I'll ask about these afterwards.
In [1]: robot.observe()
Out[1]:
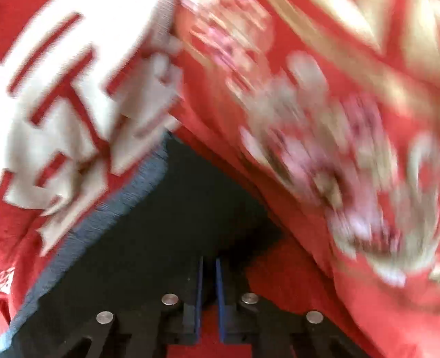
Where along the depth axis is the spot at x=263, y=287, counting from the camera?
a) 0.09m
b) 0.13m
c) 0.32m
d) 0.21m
b
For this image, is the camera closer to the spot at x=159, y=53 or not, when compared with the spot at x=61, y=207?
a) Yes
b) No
a
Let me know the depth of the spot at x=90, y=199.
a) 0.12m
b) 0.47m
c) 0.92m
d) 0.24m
d
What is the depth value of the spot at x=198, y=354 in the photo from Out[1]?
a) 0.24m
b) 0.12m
b
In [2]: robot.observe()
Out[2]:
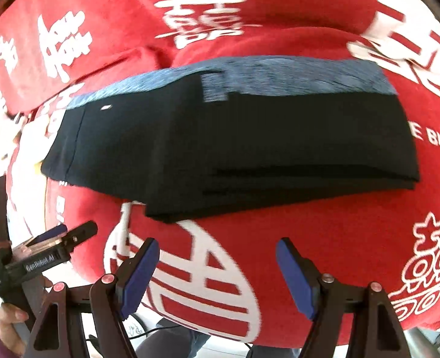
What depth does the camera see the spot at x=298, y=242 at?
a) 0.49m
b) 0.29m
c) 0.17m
c
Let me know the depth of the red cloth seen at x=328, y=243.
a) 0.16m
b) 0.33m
a
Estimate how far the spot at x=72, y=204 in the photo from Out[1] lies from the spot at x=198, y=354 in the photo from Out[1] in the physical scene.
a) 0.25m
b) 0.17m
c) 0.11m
a
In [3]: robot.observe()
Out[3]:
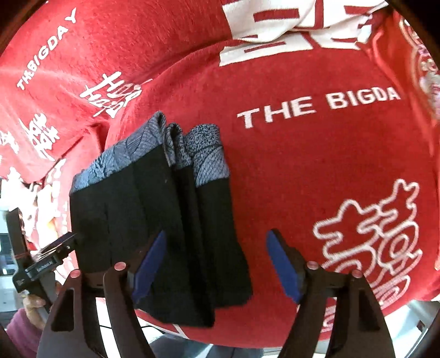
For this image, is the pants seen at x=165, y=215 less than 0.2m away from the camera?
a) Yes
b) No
a
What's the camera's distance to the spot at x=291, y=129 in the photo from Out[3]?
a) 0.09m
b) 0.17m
b
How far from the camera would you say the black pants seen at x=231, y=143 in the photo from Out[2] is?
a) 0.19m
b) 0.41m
a
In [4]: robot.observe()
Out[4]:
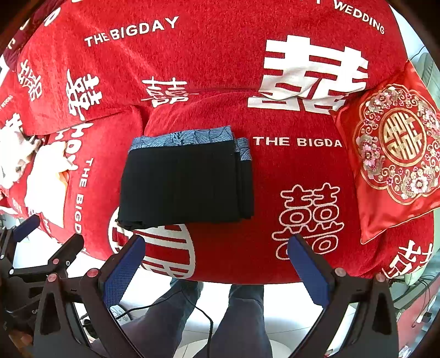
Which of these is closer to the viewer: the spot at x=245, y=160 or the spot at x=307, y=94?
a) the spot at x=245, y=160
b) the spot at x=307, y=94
a
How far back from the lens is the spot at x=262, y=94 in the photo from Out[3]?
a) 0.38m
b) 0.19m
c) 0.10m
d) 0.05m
b
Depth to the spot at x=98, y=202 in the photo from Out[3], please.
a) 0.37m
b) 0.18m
b
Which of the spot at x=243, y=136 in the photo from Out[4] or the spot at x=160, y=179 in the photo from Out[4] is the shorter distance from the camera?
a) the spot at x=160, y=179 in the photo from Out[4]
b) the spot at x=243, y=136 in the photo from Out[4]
a
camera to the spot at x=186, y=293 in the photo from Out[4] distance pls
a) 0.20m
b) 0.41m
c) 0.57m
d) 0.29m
c
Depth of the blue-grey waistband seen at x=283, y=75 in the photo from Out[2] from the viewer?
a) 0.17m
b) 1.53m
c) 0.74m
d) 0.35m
a
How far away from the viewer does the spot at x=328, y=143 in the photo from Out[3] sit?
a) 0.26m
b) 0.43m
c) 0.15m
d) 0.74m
c
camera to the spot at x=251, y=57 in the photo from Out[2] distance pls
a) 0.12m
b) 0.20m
b
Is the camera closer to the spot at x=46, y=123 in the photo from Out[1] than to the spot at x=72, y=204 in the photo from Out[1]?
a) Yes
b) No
a
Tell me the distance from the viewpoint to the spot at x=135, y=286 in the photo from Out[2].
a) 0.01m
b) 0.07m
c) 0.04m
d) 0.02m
b
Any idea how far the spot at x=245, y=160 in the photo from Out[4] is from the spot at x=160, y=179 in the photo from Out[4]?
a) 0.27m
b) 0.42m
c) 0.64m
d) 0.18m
d
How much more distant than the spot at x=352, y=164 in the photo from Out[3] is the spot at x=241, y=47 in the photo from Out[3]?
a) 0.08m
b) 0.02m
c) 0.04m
a
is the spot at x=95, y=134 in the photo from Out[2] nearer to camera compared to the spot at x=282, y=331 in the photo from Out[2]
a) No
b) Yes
a
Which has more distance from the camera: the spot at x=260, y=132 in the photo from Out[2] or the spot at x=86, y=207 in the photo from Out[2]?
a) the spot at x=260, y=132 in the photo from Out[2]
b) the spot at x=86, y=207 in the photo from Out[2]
b
